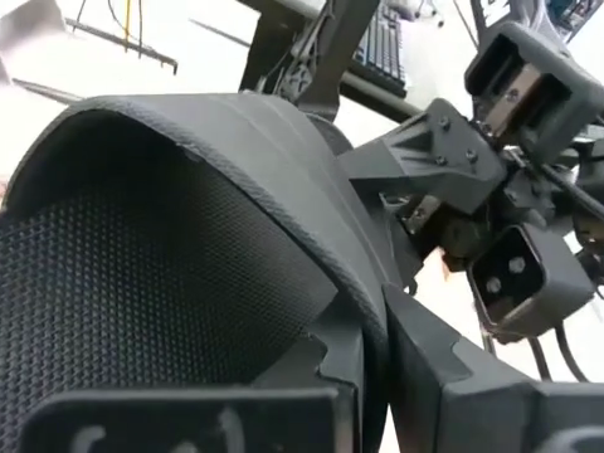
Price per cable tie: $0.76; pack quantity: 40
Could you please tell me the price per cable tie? The price per cable tie is $0.76.
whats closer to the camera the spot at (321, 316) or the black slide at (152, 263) The spot at (321, 316)
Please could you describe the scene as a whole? A dark slide-style sandal with a textured footbed fills much of the view, close to the camera, with dark gripper jaws at its edge. Black robotic hardware with screws and cables is on the right. Behind it are a keyboard and a pale, bright background.
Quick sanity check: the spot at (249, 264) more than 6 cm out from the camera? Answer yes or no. Yes
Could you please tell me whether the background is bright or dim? The background is bright, with large areas that look almost white.
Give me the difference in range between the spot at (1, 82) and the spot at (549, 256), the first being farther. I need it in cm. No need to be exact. 15 cm
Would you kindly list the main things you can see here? A black textured sandal, dark gripper parts, a keyboard, cables
